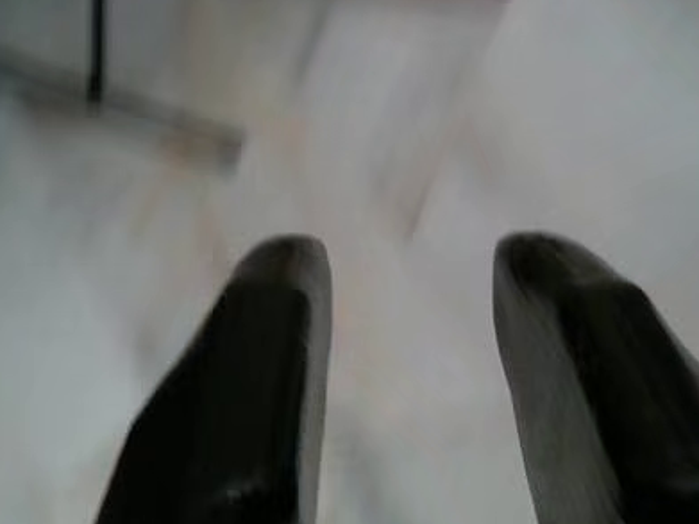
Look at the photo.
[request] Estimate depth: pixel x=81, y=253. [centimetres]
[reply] 88.8 centimeters
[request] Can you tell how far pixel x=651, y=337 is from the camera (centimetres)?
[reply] 6.8 centimeters
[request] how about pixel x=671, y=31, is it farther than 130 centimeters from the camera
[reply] No
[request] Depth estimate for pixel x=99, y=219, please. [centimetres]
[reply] 89.1 centimeters
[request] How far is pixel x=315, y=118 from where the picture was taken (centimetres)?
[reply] 84.9 centimeters
